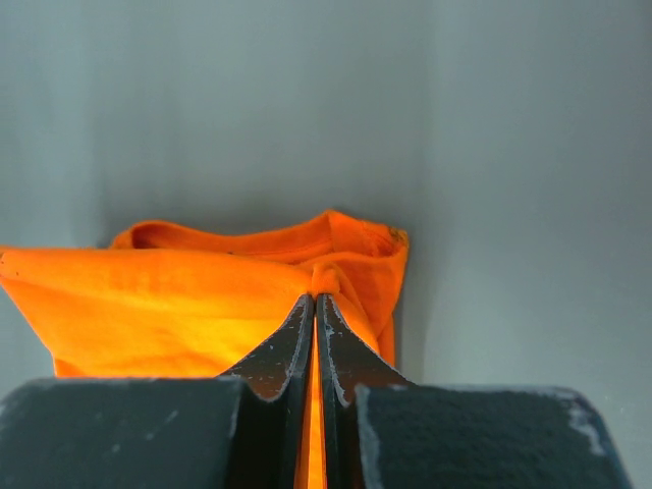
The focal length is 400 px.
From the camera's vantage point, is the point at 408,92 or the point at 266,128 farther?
the point at 266,128

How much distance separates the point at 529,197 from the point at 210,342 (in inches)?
7.04

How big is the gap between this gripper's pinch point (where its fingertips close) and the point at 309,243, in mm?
81

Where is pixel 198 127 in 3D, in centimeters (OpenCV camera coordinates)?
(-8.0, -7.5, 24.8)

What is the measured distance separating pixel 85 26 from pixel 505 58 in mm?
272

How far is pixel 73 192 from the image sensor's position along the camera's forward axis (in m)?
0.298

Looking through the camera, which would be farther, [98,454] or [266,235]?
[266,235]

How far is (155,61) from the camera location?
9.97 inches

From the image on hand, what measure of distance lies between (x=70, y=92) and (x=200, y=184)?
0.131m

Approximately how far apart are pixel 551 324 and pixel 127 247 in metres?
0.249

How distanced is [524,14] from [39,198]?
0.351 metres

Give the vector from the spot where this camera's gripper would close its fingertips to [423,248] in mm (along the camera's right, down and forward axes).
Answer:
(54, -20, 57)

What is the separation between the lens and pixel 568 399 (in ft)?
0.109

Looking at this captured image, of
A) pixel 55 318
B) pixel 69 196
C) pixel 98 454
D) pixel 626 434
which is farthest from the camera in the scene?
pixel 69 196

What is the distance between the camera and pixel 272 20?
0.721 ft

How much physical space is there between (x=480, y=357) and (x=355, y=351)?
0.448ft

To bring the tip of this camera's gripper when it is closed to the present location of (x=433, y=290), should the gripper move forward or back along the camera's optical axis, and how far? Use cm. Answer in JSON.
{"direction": "forward", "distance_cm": 5.8}

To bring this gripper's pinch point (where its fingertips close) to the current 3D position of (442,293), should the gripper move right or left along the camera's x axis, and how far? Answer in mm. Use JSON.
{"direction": "right", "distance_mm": 64}

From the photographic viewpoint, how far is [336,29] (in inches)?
8.15

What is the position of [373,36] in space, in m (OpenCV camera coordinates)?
(0.024, -0.107, 0.201)

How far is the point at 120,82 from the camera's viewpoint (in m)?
0.266

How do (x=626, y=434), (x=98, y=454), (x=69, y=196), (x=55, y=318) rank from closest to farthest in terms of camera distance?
(x=98, y=454), (x=626, y=434), (x=55, y=318), (x=69, y=196)

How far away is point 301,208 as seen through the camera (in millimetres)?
229

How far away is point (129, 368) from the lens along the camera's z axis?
0.809 ft

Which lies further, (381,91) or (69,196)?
(69,196)

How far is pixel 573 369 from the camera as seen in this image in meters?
0.187

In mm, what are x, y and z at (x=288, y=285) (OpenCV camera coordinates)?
(-16, 17, 176)
